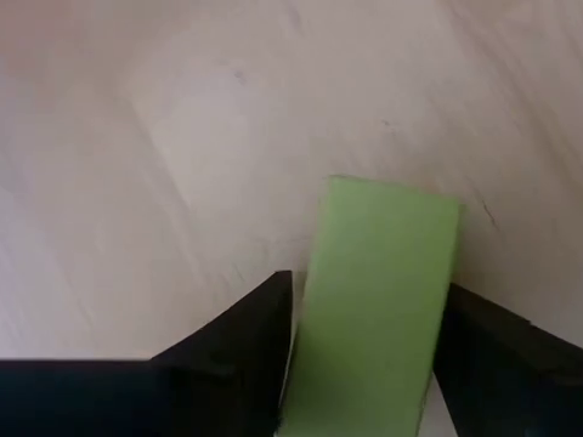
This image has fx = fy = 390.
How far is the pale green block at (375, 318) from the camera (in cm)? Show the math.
Real size ≈ 2.7 cm
Opposite edges: (303, 304), (438, 331)
Apparent size = √((438 - 303)² + (331 - 304)²) = 138 px
Depth = focal length × real size / apparent size = 390 × 2.7 / 138 = 7.6 cm
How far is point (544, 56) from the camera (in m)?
0.105
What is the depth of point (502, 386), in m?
0.065
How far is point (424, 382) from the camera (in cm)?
7.7
